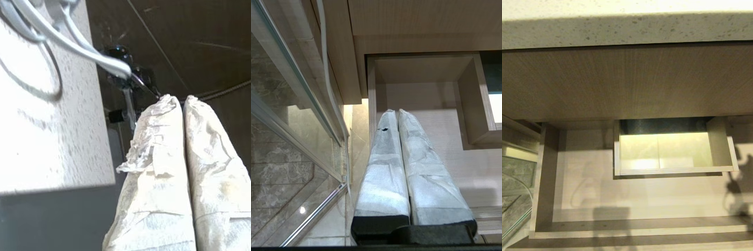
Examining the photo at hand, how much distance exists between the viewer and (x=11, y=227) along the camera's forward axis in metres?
0.56

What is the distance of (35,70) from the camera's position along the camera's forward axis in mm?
250

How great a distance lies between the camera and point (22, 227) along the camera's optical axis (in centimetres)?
58.6

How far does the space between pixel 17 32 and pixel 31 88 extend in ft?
0.11

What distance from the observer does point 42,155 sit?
237mm

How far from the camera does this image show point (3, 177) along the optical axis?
19.6 centimetres

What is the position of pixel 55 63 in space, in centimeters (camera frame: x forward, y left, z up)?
(28.0, 5.1, 4.5)

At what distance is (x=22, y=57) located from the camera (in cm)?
23.7

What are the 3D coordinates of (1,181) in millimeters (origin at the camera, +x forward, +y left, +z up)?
(193, 62, -28)

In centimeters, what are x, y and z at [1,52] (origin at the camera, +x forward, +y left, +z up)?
(21.7, 7.0, 4.1)

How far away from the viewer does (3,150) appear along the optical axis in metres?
0.20

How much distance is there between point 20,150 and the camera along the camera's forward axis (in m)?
0.21

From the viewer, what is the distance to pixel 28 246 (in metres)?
0.59
